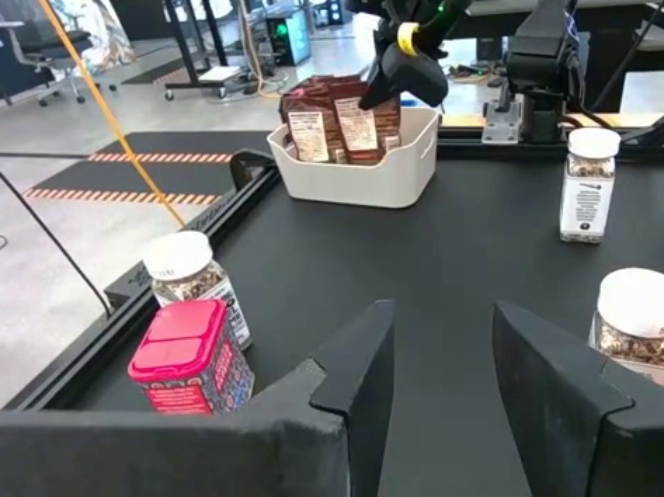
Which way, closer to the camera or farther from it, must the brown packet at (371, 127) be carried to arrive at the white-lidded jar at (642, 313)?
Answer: closer
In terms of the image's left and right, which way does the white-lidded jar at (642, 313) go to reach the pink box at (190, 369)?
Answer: left
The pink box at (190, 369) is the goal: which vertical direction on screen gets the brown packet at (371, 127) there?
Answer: down
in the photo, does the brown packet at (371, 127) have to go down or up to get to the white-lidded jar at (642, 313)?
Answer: down
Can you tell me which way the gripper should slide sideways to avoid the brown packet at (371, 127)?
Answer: right
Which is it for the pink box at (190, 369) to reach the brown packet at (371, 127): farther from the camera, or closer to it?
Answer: farther
